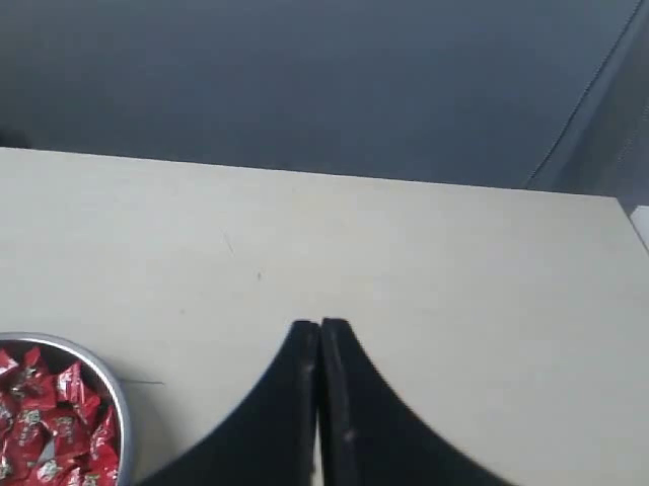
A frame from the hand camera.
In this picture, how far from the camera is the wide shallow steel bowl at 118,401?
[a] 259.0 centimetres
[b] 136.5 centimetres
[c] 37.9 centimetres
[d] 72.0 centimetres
[c]

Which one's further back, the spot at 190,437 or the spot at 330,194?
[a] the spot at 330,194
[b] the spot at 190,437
[a]

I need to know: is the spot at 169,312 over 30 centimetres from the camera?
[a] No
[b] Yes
[b]

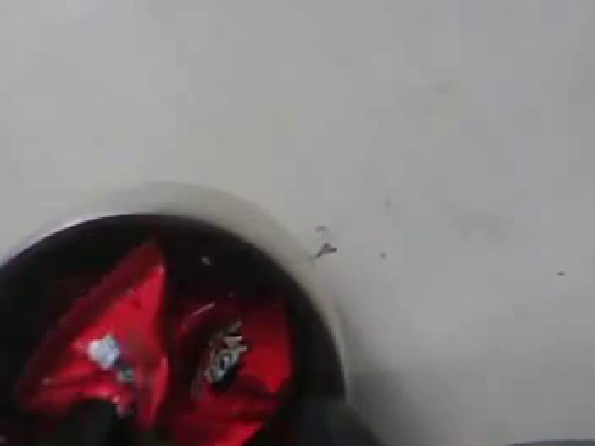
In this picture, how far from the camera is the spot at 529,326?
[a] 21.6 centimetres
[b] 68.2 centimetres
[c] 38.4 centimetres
[a]

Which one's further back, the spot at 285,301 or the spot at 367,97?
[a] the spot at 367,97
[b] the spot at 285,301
[a]

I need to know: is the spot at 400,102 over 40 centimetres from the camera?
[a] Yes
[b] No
[b]

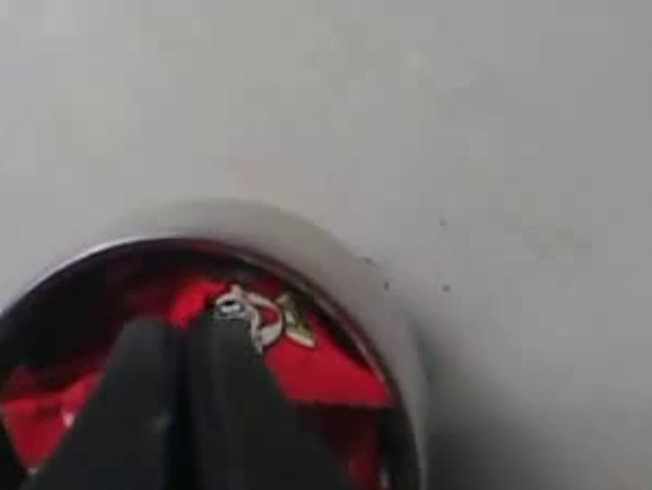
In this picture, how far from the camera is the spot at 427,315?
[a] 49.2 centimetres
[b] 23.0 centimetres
[b]

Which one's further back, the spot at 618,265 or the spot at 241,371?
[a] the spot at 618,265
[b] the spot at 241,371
[a]

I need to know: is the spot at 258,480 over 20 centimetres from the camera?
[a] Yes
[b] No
[b]

